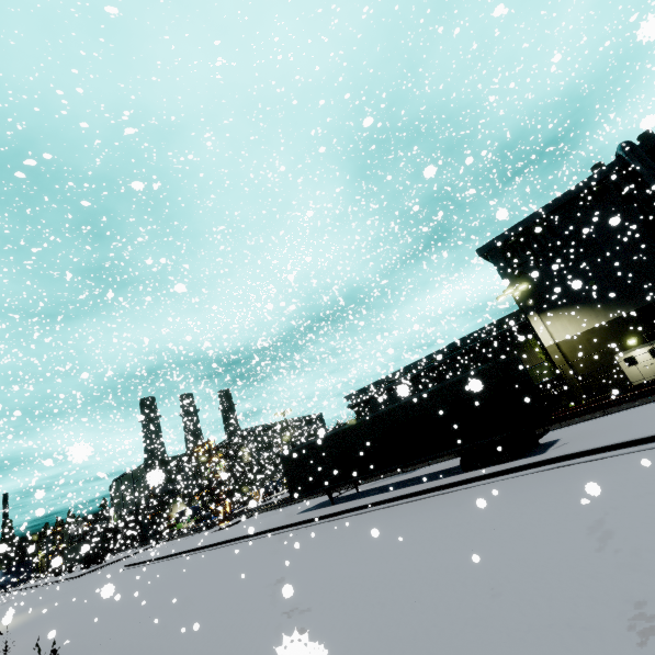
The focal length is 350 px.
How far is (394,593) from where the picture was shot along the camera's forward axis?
644 cm

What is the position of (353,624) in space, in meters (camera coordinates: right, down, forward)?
(0.44, 4.86, 5.83)

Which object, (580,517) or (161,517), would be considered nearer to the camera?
(580,517)

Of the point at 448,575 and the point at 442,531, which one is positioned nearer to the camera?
the point at 448,575

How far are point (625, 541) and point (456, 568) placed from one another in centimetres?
271

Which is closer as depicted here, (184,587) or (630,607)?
(630,607)

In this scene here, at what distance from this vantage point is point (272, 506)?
35.2 meters

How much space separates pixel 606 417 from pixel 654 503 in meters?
13.1

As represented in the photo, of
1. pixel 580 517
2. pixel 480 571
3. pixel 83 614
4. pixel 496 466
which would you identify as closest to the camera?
pixel 480 571

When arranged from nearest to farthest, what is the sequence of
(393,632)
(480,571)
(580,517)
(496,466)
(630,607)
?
(630,607) → (393,632) → (480,571) → (580,517) → (496,466)

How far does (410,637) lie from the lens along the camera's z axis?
15.9 ft

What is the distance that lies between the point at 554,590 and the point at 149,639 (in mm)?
9670

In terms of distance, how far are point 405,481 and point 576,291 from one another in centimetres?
2227

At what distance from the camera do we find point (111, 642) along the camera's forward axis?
9.97m

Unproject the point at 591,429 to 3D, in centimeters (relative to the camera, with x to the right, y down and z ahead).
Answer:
(1055, 408, 1402)

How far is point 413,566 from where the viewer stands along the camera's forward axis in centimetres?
739

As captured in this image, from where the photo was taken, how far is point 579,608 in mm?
4174

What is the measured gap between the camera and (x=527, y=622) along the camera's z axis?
428 cm

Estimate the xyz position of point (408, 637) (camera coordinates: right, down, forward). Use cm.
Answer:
(111, 424, 487)

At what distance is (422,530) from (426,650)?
18.6 feet

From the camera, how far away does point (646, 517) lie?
577 centimetres

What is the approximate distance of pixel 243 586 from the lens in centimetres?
1079

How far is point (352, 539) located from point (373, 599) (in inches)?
218
